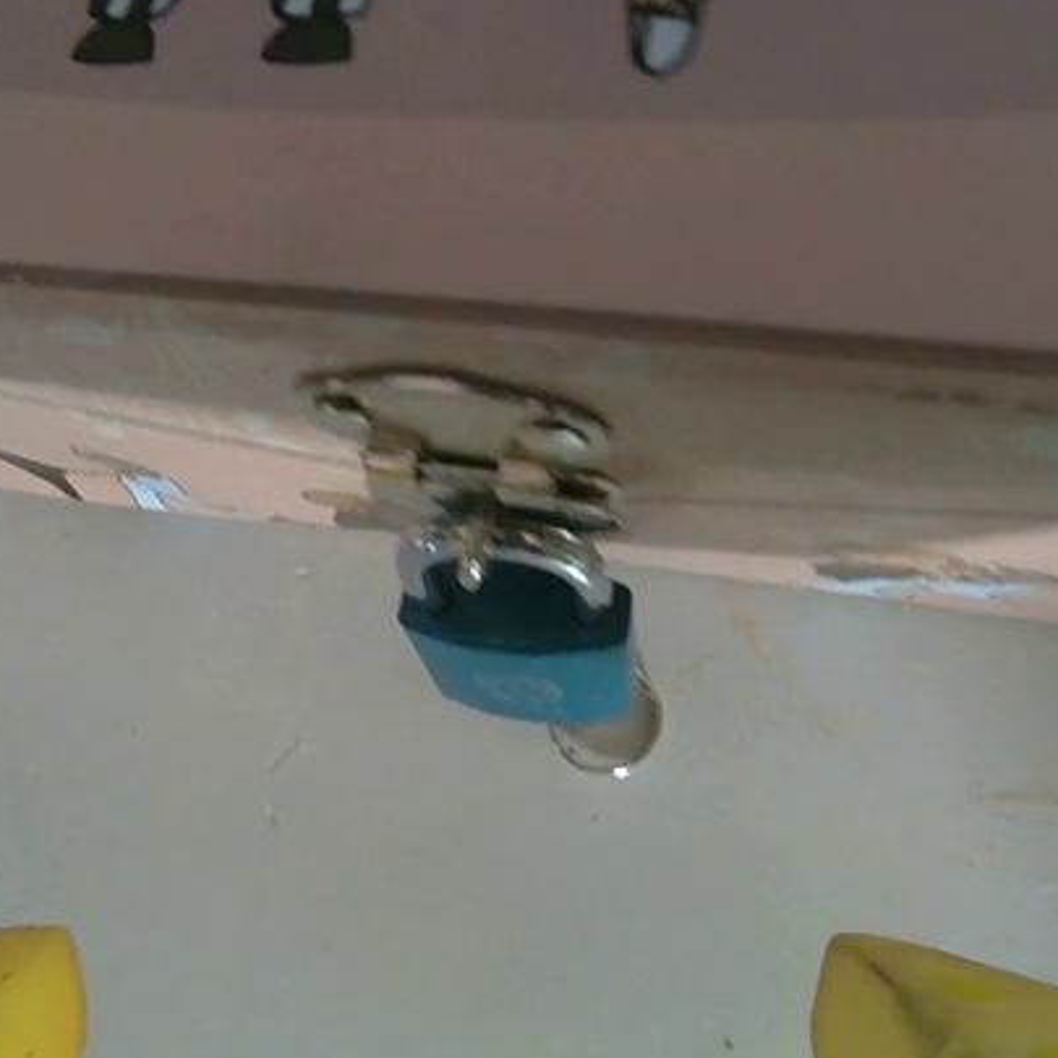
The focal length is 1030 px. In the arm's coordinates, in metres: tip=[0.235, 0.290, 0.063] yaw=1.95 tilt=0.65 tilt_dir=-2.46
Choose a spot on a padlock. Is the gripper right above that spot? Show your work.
Padlock: pixel (513, 615)
Where the gripper would land: (529, 910)
Gap right in the picture ≈ 0.005 m
Gap up in the picture ≈ 0.036 m
Picture right, in the arm's axes = (cos(yaw), sin(yaw)) = (cos(1.95), sin(1.95)) = (-0.370, 0.929)
Picture up, in the arm's axes = (-sin(yaw), cos(yaw)) = (-0.929, -0.370)
Move = gap right × picture right + gap up × picture up = 0.005 × (-0.370, 0.929) + 0.036 × (-0.929, -0.370) = (-0.035, -0.009) m
Goal = tip + move = (0.235, 0.290) + (-0.035, -0.009) = (0.200, 0.281) m
Length of the move = √((-0.035)² + (-0.009)²) = 0.036 m
Lined up (within 0.02 m)? 0.036 ≥ 0.02, so no
